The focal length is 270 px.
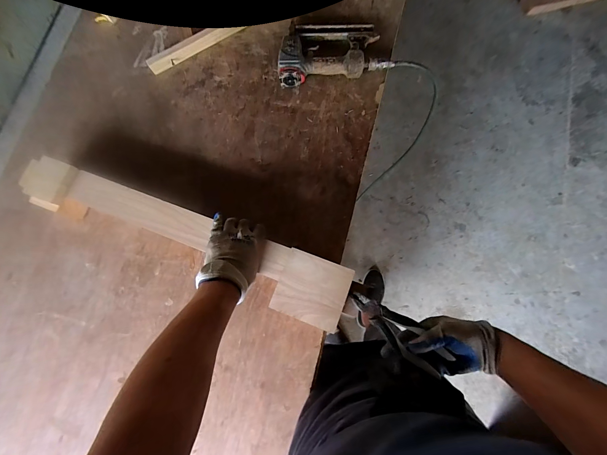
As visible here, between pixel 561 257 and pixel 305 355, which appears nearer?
pixel 305 355

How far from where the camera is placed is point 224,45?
0.67 meters

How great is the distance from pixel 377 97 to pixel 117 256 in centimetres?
68.5

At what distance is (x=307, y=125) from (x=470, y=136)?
1084 mm

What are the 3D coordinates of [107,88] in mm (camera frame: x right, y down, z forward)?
(-476, -337, 653)

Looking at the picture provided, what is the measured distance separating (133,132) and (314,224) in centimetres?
47.7

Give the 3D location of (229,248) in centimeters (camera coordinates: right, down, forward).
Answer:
(-12.6, 3.6, 45.8)

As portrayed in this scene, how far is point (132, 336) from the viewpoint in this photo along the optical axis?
563 mm

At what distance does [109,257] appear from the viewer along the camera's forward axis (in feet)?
1.93

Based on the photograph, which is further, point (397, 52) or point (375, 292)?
point (397, 52)

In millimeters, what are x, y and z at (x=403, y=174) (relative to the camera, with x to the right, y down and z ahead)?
(519, -275, 1392)

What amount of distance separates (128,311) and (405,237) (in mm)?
1126

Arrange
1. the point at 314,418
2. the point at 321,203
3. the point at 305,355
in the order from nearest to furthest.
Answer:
1. the point at 314,418
2. the point at 305,355
3. the point at 321,203

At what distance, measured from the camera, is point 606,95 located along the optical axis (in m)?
1.24

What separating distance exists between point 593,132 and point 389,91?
93.4 centimetres

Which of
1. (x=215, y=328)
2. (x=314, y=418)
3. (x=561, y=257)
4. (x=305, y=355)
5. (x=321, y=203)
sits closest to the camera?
(x=215, y=328)

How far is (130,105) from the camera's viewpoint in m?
0.65

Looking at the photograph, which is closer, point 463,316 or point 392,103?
point 463,316

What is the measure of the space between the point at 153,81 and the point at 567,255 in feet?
5.50

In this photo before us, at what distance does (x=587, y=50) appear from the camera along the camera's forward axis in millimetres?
1300

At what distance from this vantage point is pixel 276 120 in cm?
63.2

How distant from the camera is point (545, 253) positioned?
1.19 m

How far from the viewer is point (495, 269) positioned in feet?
4.05
